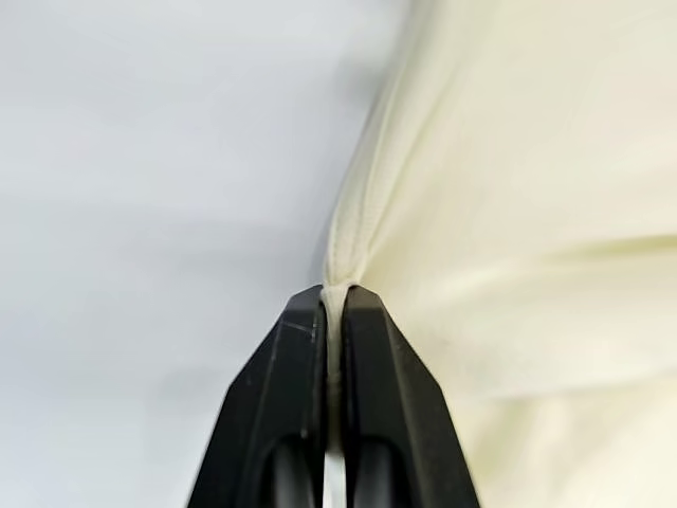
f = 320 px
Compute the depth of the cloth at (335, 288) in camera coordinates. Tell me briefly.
The distance between the lens and the cloth at (335, 288) is 8.5cm.
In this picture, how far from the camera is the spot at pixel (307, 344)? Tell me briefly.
Along the camera's viewing axis, the spot at pixel (307, 344) is 6.6cm out.
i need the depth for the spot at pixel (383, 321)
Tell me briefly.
The estimated depth of the spot at pixel (383, 321) from the camera is 7.3cm.
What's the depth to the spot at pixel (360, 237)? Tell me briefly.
The spot at pixel (360, 237) appears at a camera distance of 9.4cm.
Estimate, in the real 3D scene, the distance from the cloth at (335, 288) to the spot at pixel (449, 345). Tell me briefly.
The 3D distance between the cloth at (335, 288) and the spot at pixel (449, 345) comes to 4.4cm.
